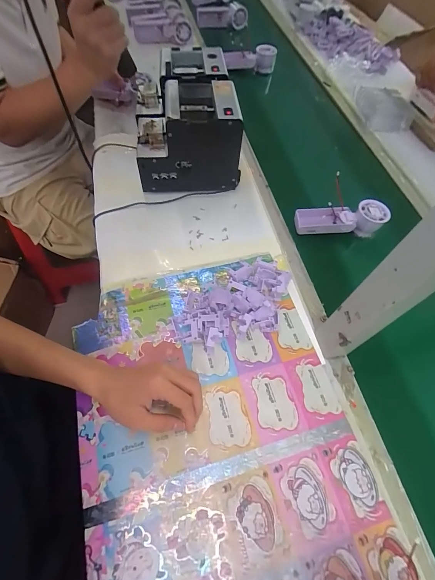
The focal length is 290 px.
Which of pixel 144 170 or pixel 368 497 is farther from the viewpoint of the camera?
pixel 144 170

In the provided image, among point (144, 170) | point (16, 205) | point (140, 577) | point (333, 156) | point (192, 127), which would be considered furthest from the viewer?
point (333, 156)

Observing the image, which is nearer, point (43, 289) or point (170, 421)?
point (170, 421)

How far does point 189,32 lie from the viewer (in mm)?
940

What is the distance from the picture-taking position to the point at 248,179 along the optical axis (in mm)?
599

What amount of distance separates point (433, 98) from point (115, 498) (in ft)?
3.476

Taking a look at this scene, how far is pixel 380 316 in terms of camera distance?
1.049 feet

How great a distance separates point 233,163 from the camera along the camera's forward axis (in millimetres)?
552

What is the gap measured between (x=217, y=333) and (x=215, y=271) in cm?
12.3

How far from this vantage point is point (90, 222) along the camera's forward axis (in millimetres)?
803

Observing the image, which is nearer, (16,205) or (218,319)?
(218,319)

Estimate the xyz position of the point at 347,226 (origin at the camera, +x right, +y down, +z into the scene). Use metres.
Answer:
(0.241, -0.119, 0.549)

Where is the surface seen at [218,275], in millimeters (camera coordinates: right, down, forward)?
(2, -25, 488)

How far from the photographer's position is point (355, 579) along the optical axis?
0.314 metres

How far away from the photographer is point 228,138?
0.512 meters

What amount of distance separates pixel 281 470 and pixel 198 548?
12.3 centimetres

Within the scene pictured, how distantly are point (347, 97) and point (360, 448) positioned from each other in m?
0.834

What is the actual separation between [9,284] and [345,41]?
1326 millimetres

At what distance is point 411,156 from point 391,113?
0.151 metres

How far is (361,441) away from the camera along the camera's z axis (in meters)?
0.378

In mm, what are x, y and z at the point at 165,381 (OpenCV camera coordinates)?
(-60, 107, 343)

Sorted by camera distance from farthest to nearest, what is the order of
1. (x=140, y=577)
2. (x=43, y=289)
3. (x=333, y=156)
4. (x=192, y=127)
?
1. (x=43, y=289)
2. (x=333, y=156)
3. (x=192, y=127)
4. (x=140, y=577)

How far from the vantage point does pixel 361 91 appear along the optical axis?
81.7 centimetres
